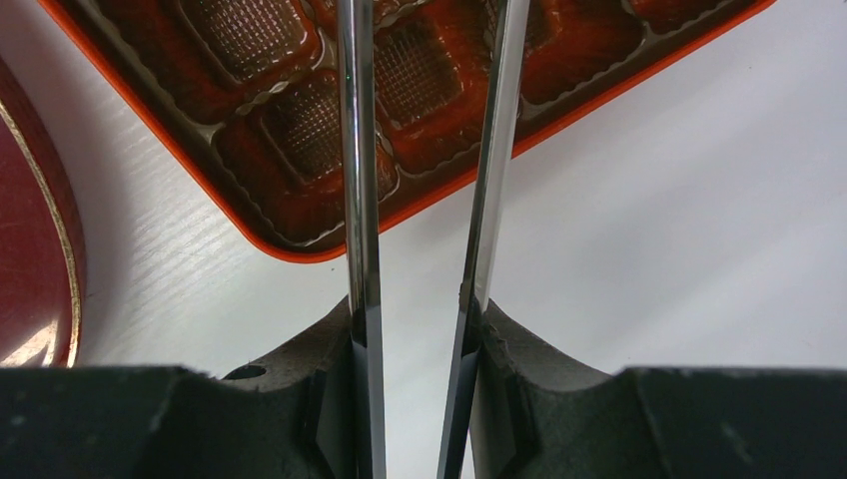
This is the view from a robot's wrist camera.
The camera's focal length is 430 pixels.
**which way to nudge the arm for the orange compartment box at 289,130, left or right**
left

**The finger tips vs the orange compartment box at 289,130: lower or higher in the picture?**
lower

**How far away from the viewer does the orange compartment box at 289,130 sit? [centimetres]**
16.4

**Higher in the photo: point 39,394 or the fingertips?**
the fingertips

